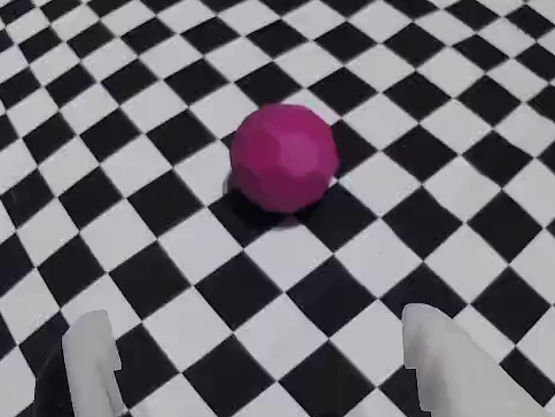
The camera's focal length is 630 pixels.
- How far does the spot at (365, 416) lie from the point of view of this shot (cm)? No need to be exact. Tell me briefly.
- Estimated at 17 cm.
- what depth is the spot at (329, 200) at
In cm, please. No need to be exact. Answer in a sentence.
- The spot at (329, 200) sits about 21 cm away.
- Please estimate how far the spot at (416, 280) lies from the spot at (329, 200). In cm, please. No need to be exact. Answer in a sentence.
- The distance is about 4 cm.
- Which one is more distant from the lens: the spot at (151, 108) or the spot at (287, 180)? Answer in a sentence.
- The spot at (151, 108) is the more distant one.
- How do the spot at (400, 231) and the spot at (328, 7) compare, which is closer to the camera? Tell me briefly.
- The spot at (400, 231), it seems.
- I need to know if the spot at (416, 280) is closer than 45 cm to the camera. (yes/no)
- yes
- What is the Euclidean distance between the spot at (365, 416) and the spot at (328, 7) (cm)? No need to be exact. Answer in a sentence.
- They're about 17 cm apart.
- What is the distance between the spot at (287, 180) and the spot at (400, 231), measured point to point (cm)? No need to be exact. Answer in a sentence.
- It comes to 4 cm.
